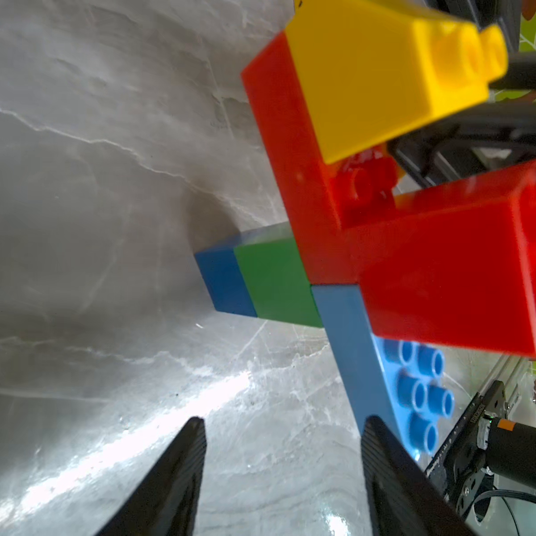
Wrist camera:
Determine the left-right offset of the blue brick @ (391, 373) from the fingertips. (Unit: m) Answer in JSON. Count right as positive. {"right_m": 0.035}
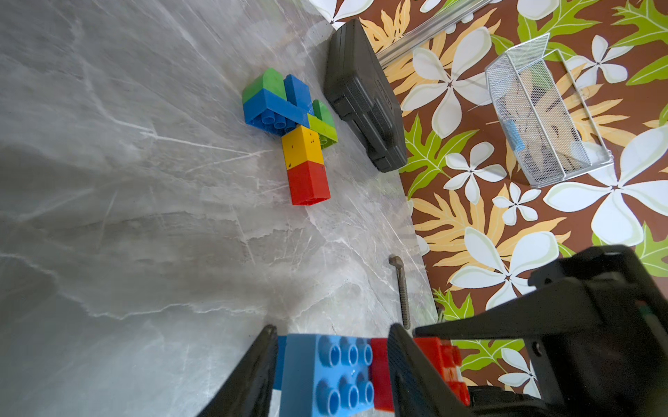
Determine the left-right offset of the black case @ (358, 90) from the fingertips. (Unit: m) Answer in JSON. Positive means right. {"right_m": 0.042}
